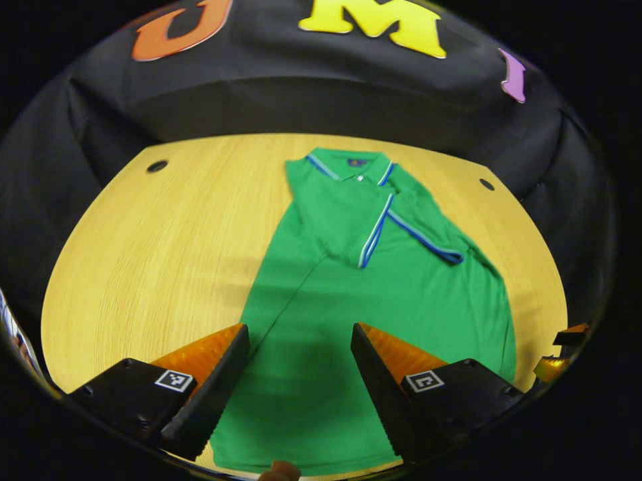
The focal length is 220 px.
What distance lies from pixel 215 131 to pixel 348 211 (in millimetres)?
411

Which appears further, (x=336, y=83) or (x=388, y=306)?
(x=336, y=83)

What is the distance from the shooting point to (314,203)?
304 millimetres

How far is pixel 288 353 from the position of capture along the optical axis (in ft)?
0.542

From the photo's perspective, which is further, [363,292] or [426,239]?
[426,239]

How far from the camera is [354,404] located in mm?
134

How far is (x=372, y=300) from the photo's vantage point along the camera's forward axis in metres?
0.208

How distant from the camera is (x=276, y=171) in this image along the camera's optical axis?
13.81 inches

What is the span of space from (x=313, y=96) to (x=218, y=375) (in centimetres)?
52.2

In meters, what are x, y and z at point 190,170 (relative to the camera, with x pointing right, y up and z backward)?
(-0.249, 0.158, -0.338)

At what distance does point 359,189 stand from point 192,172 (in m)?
0.310

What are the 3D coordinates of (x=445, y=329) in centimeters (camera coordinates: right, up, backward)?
(14.1, -11.0, -18.9)

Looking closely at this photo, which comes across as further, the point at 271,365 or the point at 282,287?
the point at 282,287

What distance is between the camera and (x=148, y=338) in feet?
0.481

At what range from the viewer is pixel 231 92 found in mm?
329

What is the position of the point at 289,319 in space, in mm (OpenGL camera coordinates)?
(-28, -85, -187)

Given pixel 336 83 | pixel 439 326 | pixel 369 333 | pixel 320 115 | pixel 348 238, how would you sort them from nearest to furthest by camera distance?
pixel 369 333, pixel 439 326, pixel 348 238, pixel 336 83, pixel 320 115

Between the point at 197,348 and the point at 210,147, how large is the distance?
1.552ft

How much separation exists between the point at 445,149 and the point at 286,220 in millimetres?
531

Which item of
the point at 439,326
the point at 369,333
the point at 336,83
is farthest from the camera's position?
the point at 336,83

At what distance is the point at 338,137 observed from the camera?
46.3cm

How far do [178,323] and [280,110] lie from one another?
1.610 ft

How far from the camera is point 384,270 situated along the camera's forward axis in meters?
0.235
